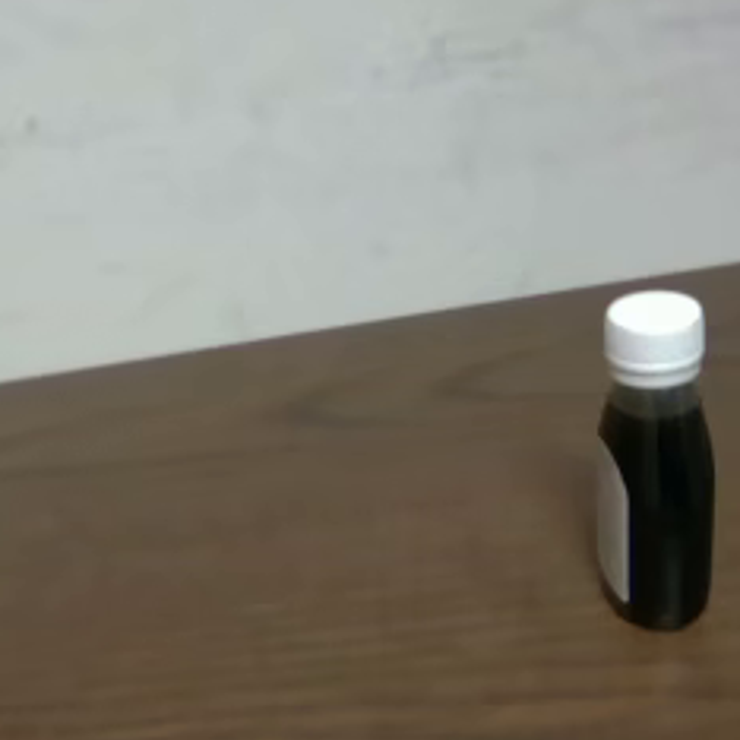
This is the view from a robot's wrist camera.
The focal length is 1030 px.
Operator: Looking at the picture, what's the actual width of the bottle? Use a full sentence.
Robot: The bottle is approximately 35mm in width.
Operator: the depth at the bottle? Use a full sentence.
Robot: The camera is separated from the bottle by 329mm.
